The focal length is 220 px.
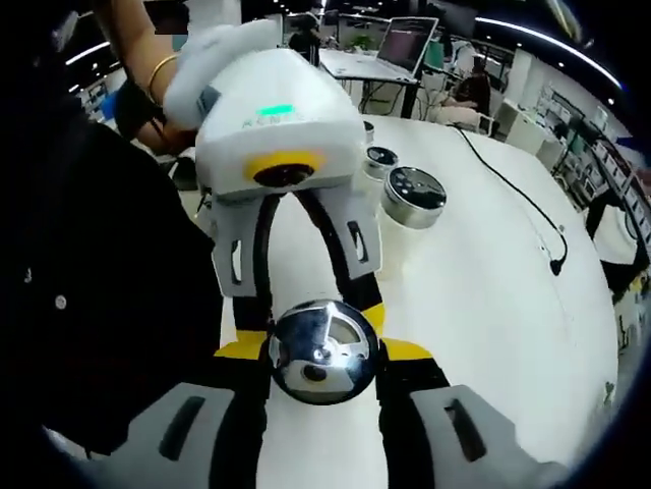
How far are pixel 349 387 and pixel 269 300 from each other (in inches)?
2.90

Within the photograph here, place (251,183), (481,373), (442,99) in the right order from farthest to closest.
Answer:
(442,99) → (481,373) → (251,183)

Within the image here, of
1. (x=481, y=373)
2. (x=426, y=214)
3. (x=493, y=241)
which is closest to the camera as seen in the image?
(x=426, y=214)

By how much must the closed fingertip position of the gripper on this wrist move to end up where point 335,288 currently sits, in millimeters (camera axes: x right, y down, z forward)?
(4, -5, 110)

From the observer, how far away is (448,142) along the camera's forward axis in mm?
468

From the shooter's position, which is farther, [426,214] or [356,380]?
[426,214]

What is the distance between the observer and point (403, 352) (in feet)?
0.276

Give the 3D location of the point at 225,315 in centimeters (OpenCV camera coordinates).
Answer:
(-10.9, 8.0, 21.5)

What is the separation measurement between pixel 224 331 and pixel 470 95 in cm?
249.1

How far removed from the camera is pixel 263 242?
0.414 ft

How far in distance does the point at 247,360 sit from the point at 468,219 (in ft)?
1.227

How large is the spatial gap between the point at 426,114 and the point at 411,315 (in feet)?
6.772

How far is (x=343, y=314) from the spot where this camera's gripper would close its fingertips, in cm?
4.1

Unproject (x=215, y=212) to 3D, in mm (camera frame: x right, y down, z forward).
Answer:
(-61, -18, 110)

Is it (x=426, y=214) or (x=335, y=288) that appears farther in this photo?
(x=335, y=288)

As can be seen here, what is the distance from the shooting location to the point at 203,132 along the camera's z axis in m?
0.052

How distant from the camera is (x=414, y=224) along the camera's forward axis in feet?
0.517

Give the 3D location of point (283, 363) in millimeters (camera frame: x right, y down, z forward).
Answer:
(-17, 53, 84)

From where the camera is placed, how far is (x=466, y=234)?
286mm

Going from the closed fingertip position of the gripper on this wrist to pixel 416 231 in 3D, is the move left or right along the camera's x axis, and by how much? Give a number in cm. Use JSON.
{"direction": "right", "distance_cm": 6.6}

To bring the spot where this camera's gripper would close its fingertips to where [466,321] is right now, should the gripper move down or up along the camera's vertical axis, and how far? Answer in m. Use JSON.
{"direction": "down", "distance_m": 0.040}

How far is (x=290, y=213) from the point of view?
0.992 feet

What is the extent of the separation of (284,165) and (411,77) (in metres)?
0.681

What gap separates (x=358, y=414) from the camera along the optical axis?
0.159 metres

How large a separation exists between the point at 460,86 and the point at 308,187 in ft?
7.935

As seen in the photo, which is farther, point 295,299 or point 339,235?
point 295,299

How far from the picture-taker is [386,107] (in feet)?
6.582
